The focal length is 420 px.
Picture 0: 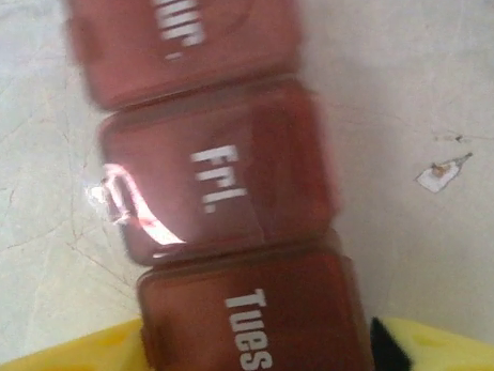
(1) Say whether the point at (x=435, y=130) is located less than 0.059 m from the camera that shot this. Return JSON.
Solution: {"estimate": false}
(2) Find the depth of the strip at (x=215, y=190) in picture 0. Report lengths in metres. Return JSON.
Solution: {"estimate_m": 0.075}
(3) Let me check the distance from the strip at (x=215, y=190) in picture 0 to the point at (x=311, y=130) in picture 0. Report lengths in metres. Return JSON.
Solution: {"estimate_m": 0.020}
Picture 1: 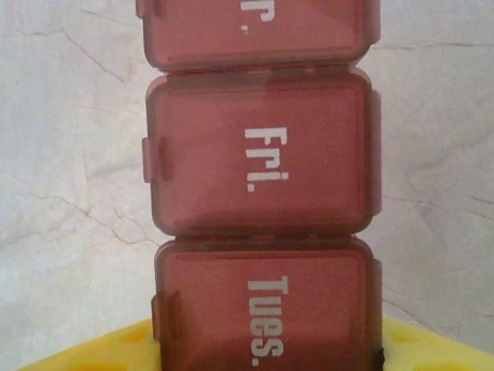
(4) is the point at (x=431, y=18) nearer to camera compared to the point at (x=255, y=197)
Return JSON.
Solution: {"estimate": false}
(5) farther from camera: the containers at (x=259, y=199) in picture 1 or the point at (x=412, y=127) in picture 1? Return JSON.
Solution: {"estimate": "point at (x=412, y=127) in picture 1"}
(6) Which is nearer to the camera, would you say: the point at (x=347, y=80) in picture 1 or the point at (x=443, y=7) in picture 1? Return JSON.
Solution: {"estimate": "point at (x=347, y=80) in picture 1"}
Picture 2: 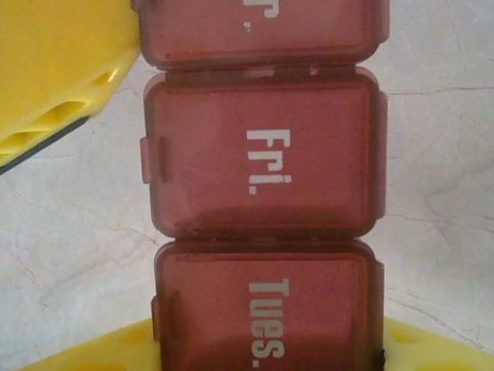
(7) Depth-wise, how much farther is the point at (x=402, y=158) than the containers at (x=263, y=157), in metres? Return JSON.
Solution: {"estimate_m": 0.097}
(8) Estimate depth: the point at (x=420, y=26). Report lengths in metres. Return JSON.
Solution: {"estimate_m": 0.169}
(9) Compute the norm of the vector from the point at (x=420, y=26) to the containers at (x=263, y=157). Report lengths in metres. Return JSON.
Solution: {"estimate_m": 0.135}
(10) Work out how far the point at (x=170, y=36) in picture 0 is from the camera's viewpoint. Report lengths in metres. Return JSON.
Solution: {"estimate_m": 0.075}
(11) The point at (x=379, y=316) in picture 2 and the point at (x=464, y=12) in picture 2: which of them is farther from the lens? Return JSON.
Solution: {"estimate": "point at (x=464, y=12) in picture 2"}
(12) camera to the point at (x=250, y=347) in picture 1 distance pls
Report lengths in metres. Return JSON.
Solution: {"estimate_m": 0.074}
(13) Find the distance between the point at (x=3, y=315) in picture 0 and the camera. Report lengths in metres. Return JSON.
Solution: {"estimate_m": 0.110}
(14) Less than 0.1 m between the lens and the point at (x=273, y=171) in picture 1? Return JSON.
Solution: {"estimate": true}
